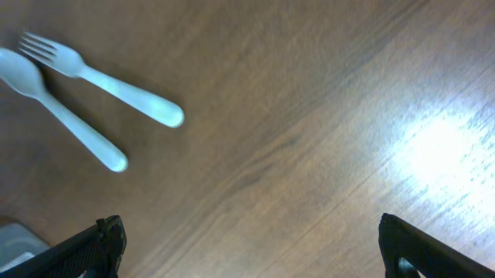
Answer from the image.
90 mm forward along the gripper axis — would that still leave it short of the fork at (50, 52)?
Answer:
Yes
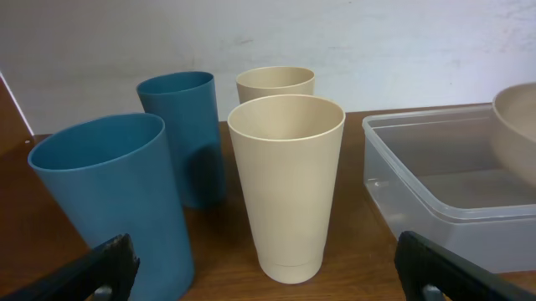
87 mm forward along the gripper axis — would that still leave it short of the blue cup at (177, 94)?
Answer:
Yes
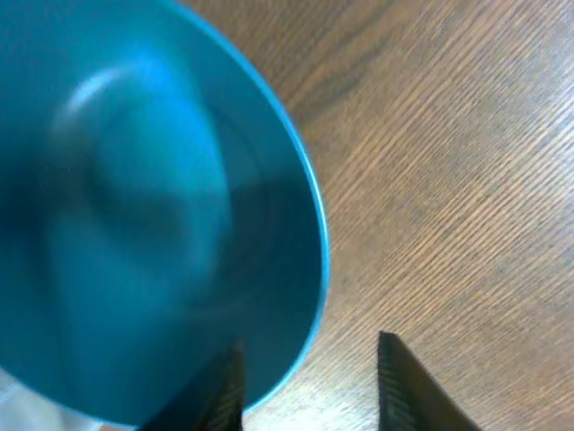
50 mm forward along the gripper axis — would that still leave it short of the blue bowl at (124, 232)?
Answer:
Yes
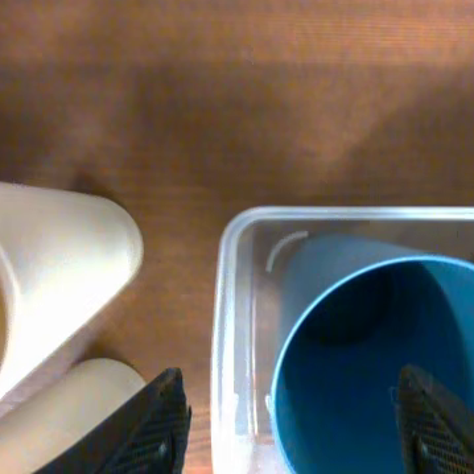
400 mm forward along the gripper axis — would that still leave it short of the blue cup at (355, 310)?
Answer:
No
